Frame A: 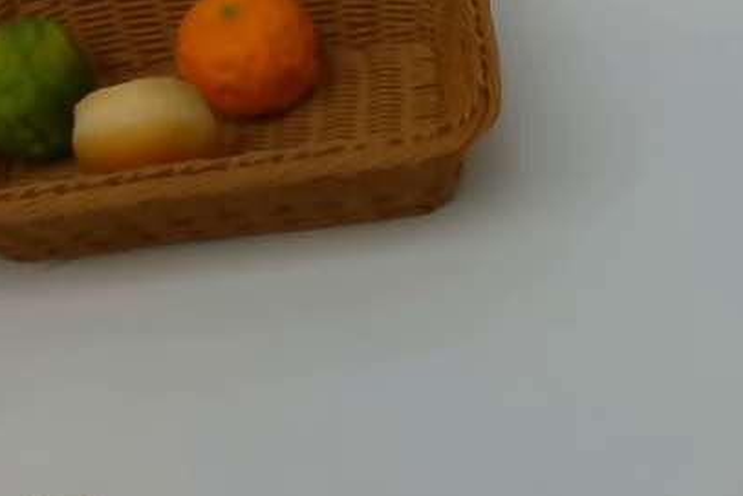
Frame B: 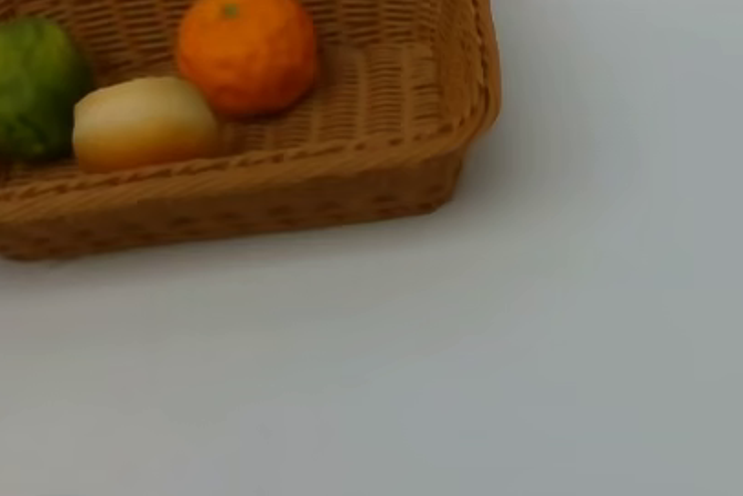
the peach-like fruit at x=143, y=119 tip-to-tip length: 0.064 m
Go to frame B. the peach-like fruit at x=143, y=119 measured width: 0.039 m
